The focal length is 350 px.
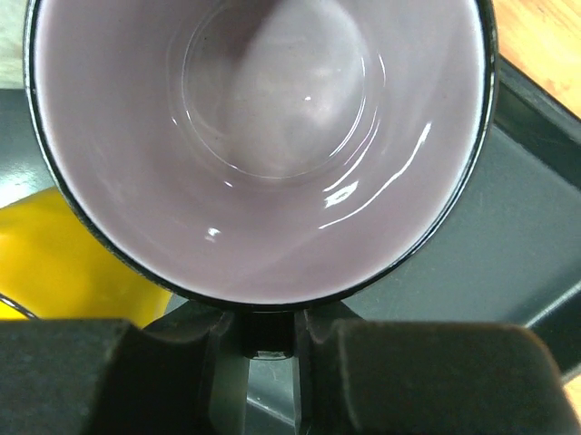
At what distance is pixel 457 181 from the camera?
78 mm

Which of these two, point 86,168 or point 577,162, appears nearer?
point 86,168

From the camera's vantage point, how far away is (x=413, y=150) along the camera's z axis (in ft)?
0.298

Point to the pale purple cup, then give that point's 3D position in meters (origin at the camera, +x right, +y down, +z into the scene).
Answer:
(263, 136), at (-0.008, -0.028, 0.124)

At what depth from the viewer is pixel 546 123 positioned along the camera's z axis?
0.127 metres

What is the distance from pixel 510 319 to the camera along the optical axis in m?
0.188

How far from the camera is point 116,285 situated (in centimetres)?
12.3

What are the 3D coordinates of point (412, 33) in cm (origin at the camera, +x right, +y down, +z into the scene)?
(3.2, -4.7, 8.9)

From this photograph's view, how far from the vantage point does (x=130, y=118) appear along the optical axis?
0.314 feet

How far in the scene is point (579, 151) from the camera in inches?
5.15

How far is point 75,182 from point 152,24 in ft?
0.164

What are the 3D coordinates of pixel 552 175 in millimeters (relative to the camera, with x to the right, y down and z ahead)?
(117, -18, 155)

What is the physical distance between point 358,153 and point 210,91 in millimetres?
54

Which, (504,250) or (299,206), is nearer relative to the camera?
(299,206)

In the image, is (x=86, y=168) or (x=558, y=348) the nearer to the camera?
(x=86, y=168)

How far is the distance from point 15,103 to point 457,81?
185 mm

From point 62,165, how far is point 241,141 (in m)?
0.059

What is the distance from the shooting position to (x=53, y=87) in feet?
0.250
